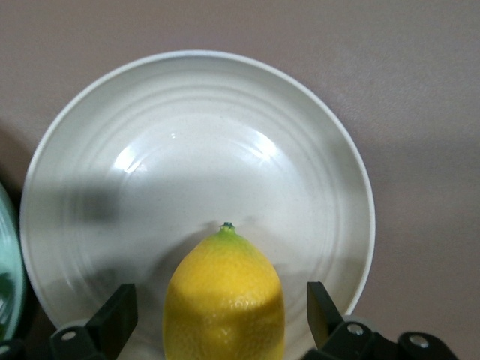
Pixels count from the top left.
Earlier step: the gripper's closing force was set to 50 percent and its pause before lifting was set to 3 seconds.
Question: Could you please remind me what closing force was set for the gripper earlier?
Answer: The gripper's closing force was set to 50 percent.

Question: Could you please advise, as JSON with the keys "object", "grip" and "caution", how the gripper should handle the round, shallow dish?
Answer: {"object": "plate", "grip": "hold it gently but securely by the rim", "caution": "keep it level and avoid knocking it, as it may be breakable"}

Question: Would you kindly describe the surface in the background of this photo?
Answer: It is a plain, smooth surface in a dull brownish-grey colour.

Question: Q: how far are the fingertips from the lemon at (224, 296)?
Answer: 0.041 m

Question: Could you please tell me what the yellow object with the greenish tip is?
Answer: It appears to be a lemon.

